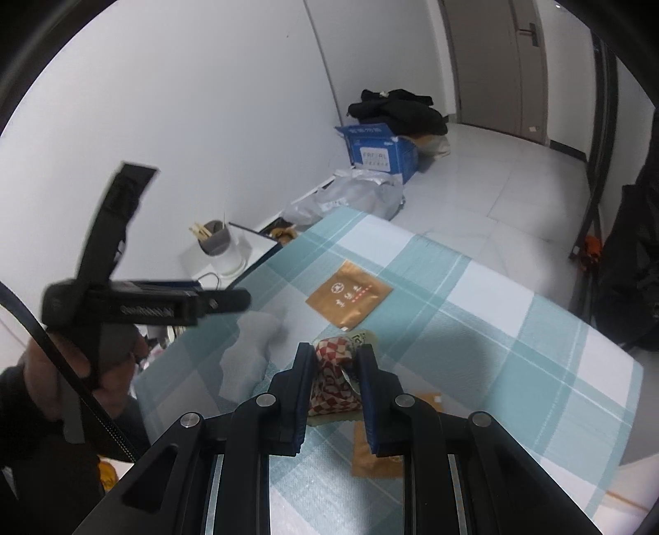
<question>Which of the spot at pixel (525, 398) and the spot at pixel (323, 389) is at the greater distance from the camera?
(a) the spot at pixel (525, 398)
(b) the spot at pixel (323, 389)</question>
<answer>a</answer>
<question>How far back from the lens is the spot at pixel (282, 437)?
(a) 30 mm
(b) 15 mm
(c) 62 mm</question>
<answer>c</answer>
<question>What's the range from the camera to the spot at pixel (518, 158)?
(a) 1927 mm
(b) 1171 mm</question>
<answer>b</answer>
